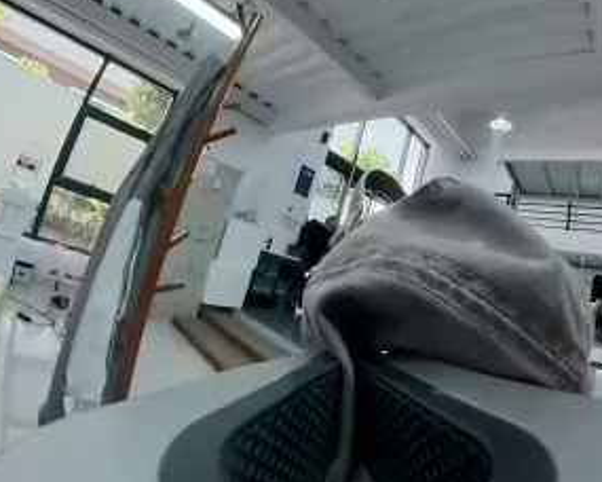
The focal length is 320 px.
(1) Figure out whether the point at (586, 85) or the point at (412, 79) is nearer the camera.
(a) the point at (412, 79) (b) the point at (586, 85)
Solution: b
(2) I want to know how far the point at (286, 174) is from the camera.
(a) 64.3ft (b) 31.9ft (c) 15.8ft
Solution: c
(3) For the log: distance between the point at (598, 168) and the point at (412, 79)?
(a) 2.7ft (b) 6.2ft (c) 9.3ft (d) 4.1ft
Solution: b
(4) Which of these two is further from the camera: the point at (296, 138), the point at (121, 94)?
(a) the point at (121, 94) (b) the point at (296, 138)
Solution: b
